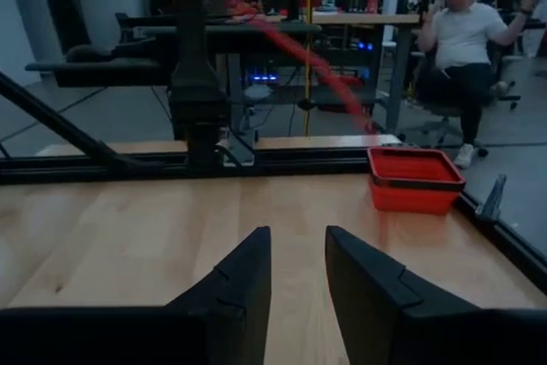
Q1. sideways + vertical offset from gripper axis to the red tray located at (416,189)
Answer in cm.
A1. Go 17.8 centimetres right and 9.7 centimetres down.

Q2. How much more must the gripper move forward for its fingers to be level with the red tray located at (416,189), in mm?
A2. I'd say 291 millimetres.

